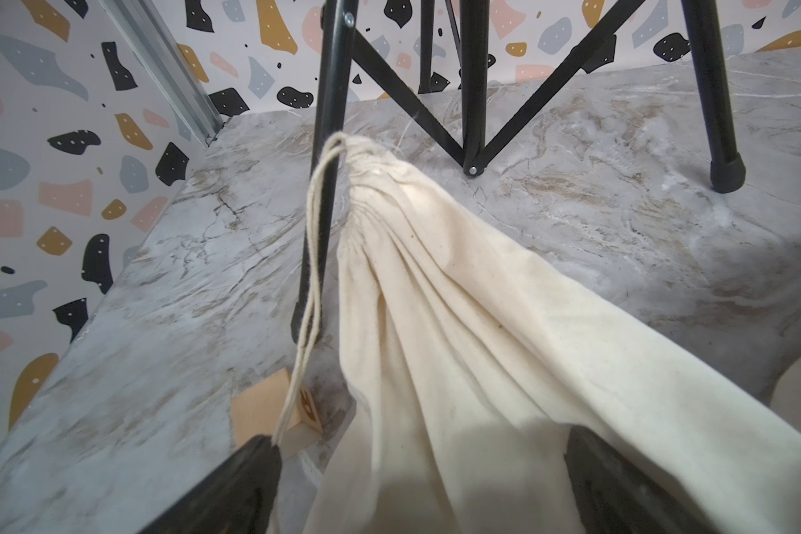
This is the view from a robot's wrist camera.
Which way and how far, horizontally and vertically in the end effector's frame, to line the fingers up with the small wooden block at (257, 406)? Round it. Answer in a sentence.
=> Aligning the claw with the small wooden block at (257, 406) in the gripper's own frame takes 8 centimeters left and 3 centimeters down.
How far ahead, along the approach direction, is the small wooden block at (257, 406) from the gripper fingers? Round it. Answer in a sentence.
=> The small wooden block at (257, 406) lies ahead of the gripper tips, along the gripper axis, by 4 centimeters.
